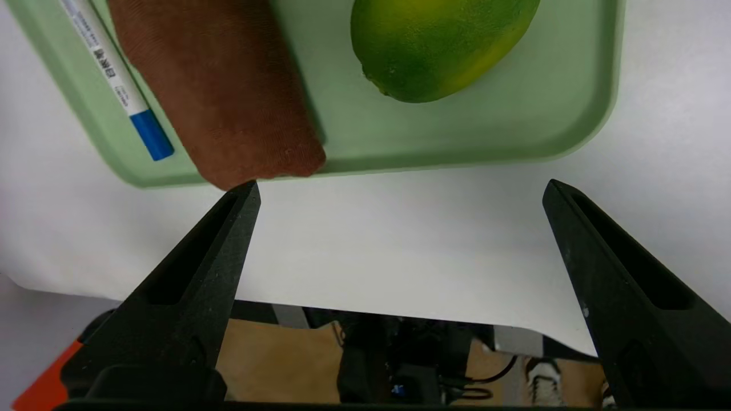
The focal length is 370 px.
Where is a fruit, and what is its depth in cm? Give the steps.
Location: (430, 43)
Endpoints: (354, 51), (508, 51)
Apparent size = 508 - 354 = 154 px
True size ~ 6.1 cm
Depth = focal length * true size / apparent size = 370 * 6.1 / 154 = 14.7 cm
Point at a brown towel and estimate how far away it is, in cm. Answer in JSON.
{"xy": [204, 47], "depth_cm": 18.4}
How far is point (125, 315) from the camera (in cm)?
6.8
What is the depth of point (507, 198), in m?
0.23
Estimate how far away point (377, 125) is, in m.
0.23
